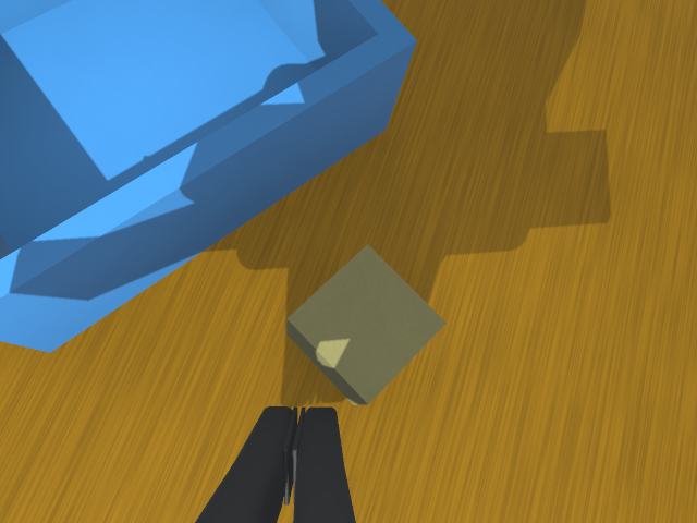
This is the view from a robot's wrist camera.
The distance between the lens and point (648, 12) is 174 millimeters.
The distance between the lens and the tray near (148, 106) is 140 millimeters.
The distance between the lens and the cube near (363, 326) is 108 millimeters.
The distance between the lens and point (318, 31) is 134 millimeters.
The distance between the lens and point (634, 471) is 130 millimeters.
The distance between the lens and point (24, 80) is 138 millimeters.
